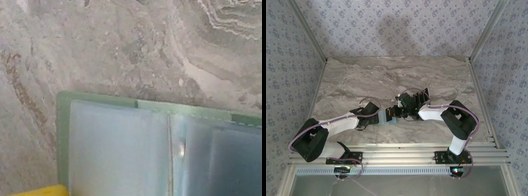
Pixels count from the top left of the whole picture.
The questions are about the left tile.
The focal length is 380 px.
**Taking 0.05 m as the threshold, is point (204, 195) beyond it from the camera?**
Yes.

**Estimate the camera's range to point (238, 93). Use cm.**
12.2

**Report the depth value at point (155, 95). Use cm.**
15.1

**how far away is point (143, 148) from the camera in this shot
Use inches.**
5.7

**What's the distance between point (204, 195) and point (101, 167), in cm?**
5.8

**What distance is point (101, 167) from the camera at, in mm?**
166

